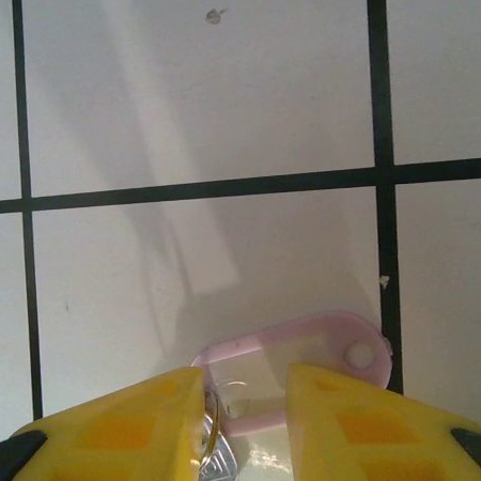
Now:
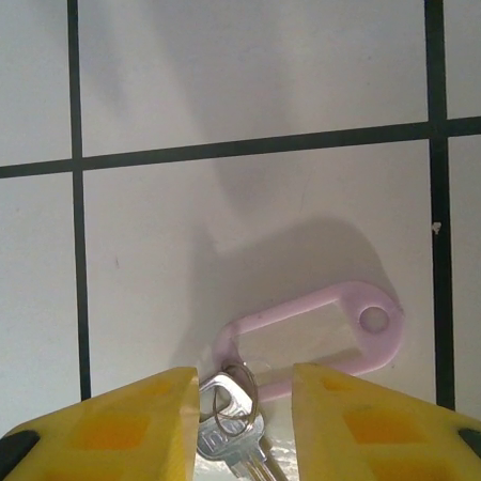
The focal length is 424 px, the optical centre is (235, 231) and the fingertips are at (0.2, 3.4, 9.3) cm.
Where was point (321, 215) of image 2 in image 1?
[268, 264]
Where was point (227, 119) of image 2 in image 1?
[175, 160]
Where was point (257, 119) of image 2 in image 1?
[204, 161]
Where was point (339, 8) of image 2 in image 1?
[281, 43]
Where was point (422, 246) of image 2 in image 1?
[370, 300]
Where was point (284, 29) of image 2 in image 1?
[227, 66]
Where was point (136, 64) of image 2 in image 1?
[83, 100]
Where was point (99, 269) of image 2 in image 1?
[51, 313]
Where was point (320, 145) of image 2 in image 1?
[267, 190]
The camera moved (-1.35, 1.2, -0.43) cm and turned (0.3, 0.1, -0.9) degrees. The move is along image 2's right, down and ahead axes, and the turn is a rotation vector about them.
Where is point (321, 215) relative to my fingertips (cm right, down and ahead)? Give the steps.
In image 1: (268, 264)
Lens distortion: small
Corrected for the turn = (268, 264) rotated by (-0.3, -0.1, 0.9) degrees = (267, 267)
Disparity in x = 267 - 321 = -54 px
Pixels from centre = 267 - 235 = 32 px
Depth = (focal length × move right - pixels from centre × move ahead) / disparity = (424 × (-1.35) - 32 × (-0.43)) / (-54) = (-572.4 - (-13.76)) / (-54) = -558.64 / (-54) = 10.3 cm
Right of the camera = (x - centre x) × depth / focal length = (321 - 235) × 10.3 / 424 = 2.1 cm
Down from the camera = (y - centre y) × depth / focal length = (215 - 231) × 10.3 / 424 = -0.4 cm
Offset = (right, down, depth) - fingertips = (2.1, -0.4, 10.3) - (0.2, 3.4, 9.3) = (1.9, -3.8, 1.0) cm
If I closed now, would that point be between the fingertips? no
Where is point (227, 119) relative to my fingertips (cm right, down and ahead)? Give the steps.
In image 1: (175, 160)
Lens distortion: small
Corrected for the turn = (175, 160) rotated by (-0.3, -0.1, 0.9) degrees = (175, 161)
Disparity in x = 175 - 227 = -52 px
Pixels from centre = 175 - 235 = -60 px
Depth = (focal length × move right - pixels from centre × move ahead) / disparity = (424 × (-1.35) - (-60) × (-0.43)) / (-52) = (-572.4 - 25.8) / (-52) = -598.2 / (-52) = 11.5 cm
Right of the camera = (x - centre x) × depth / focal length = (227 - 235) × 11.5 / 424 = -0.2 cm
Down from the camera = (y - centre y) × depth / focal length = (119 - 231) × 11.5 / 424 = -3.0 cm
Offset = (right, down, depth) - fingertips = (-0.2, -3.0, 11.5) - (0.2, 3.4, 9.3) = (-0.4, -6.4, 2.2) cm
If I closed now, would that point be between the fingertips? no
